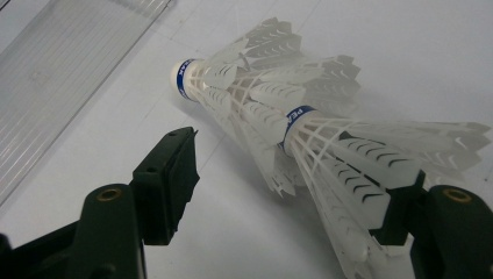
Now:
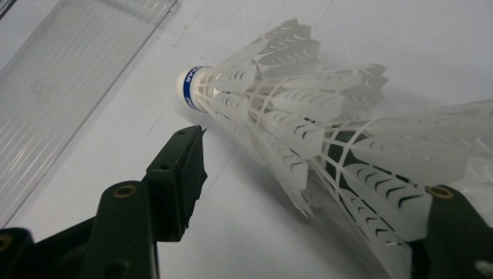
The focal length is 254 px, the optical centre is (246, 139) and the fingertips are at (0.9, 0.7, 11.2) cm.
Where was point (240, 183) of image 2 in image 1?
[226, 170]
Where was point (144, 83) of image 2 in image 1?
[141, 73]
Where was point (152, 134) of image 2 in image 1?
[147, 121]
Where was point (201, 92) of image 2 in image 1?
[193, 84]
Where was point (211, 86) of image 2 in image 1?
[200, 80]
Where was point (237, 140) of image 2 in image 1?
[223, 129]
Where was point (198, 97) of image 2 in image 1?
[190, 88]
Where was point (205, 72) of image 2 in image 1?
[196, 65]
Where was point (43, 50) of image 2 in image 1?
[40, 39]
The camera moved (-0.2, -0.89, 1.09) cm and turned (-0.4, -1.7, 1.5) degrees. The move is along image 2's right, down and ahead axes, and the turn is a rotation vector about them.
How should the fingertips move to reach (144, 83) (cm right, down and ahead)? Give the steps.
Same point in image 1: (141, 73)
Lens distortion: small
With the camera's turn undone = (141, 73) rotated by (0.4, 1.7, -1.5) degrees = (148, 75)
Parallax in y = 75 - 83 = -8 px, too small to triangulate
Depth ≈ 18.5 cm
Right of the camera = (x - centre x) · depth / focal length = (144 - 246) · 18.5 / 254 = -7.4 cm
Down from the camera = (y - centre y) · depth / focal length = (83 - 139) · 18.5 / 254 = -4.1 cm
From the fingertips = (right, down, depth) - fingertips = (-7.4, -4.1, 18.5) - (0.9, 0.7, 11.2) = (-8.3, -4.8, 7.3) cm
If I closed now, would that point be between the fingertips? no
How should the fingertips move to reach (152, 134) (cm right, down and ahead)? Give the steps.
Same point in image 1: (147, 121)
Lens distortion: small
With the camera's turn undone = (147, 121) rotated by (0.4, 1.7, -1.5) degrees = (155, 122)
Parallax in y = 122 - 134 = -12 px
Pixels from centre = 122 - 139 = -17 px
Depth = (focal length · move down - pixels from centre · move ahead) / parallax = (254 · (-0.89) - (-17) · 1.09) / (-12) = (-226.06 - (-18.53)) / (-12) = -207.53 / (-12) = 17.3 cm
Right of the camera = (x - centre x) · depth / focal length = (152 - 246) · 17.3 / 254 = -6.4 cm
Down from the camera = (y - centre y) · depth / focal length = (134 - 139) · 17.3 / 254 = -0.3 cm
From the fingertips = (right, down, depth) - fingertips = (-6.4, -0.3, 17.3) - (0.9, 0.7, 11.2) = (-7.3, -1.0, 6.1) cm
If I closed now, would that point be between the fingertips? no
